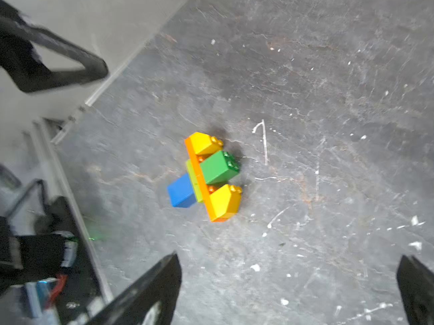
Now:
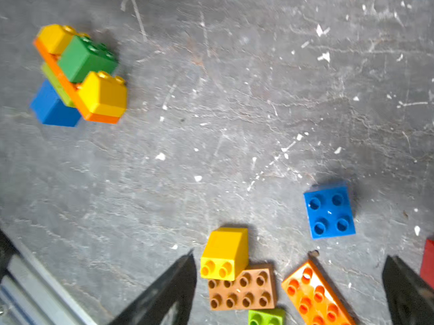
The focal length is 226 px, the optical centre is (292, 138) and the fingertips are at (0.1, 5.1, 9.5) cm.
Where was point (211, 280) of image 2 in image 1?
out of view
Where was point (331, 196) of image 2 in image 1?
out of view
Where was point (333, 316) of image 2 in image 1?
out of view
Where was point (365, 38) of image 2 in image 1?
out of view
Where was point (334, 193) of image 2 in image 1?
out of view
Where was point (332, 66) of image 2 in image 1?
[422, 256]
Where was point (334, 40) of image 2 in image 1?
[427, 233]
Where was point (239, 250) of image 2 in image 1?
out of view
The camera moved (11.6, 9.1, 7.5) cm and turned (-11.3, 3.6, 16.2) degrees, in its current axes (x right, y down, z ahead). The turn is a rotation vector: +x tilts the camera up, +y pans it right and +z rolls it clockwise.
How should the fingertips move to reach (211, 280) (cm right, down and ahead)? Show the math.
Match in image 1: out of view, so can't triangulate
Estimated depth ≈ 20.9 cm
Right of the camera ≈ -7.5 cm
Down from the camera ≈ 12.3 cm
Offset = (right, down, depth) − fingertips = (-7.5, 12.3, 20.9) − (0.1, 5.1, 9.5) = (-7.6, 7.2, 11.4) cm
Between the fingers? no
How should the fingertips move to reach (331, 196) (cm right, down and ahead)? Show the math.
Match in image 1: out of view, so can't triangulate
Estimated depth ≈ 16.5 cm
Right of the camera ≈ 2.8 cm
Down from the camera ≈ 4.0 cm
Offset = (right, down, depth) − fingertips = (2.8, 4.0, 16.5) − (0.1, 5.1, 9.5) = (2.7, -1.1, 7.0) cm
Between the fingers? no
